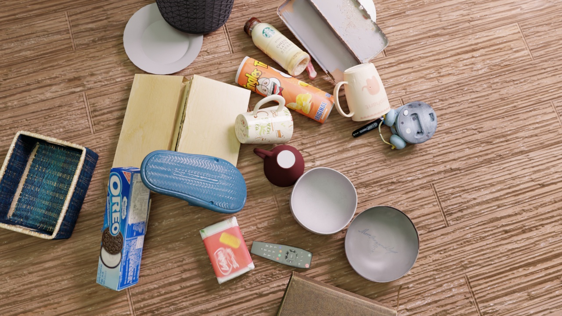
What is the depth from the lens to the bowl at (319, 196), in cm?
81.8
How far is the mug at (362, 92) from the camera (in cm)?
83.4
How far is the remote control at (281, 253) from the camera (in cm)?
82.1
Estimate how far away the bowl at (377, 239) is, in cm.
81.1
